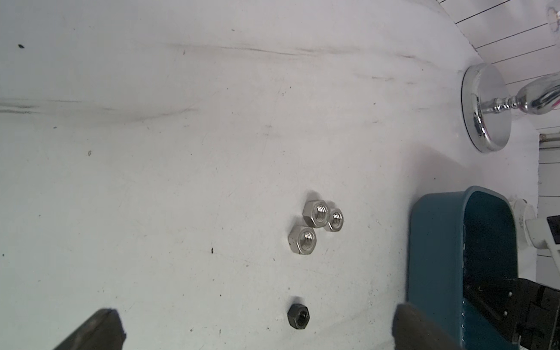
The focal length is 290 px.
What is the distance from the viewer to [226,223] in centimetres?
23.6

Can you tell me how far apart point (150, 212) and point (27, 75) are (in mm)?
110

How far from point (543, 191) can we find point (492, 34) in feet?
1.325

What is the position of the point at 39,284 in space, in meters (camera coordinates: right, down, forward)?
(-0.141, 0.060, 0.156)

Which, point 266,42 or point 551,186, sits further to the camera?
point 551,186

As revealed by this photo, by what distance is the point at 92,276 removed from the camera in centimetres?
17.4

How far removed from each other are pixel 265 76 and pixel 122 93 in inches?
5.06

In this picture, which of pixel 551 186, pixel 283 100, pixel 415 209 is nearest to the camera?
pixel 283 100

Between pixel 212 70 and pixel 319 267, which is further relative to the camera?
pixel 319 267

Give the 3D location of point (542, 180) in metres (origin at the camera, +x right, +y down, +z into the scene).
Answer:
(0.591, 0.007, 0.749)

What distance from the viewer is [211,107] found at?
0.751 ft

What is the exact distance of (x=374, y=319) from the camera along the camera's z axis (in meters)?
0.357

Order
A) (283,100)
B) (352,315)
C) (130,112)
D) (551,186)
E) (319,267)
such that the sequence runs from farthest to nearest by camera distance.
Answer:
(551,186)
(352,315)
(319,267)
(283,100)
(130,112)

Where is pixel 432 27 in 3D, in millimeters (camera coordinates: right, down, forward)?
(234, -219, 474)

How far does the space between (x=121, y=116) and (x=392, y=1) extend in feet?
1.287

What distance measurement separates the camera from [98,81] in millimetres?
175

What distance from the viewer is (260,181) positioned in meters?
0.259

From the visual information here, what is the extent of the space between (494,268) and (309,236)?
312 millimetres

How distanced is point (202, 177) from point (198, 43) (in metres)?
0.102

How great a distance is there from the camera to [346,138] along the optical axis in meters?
0.336

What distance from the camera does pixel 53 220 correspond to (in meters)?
0.160

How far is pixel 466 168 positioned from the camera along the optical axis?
1.711 feet

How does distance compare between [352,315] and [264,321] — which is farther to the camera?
[352,315]
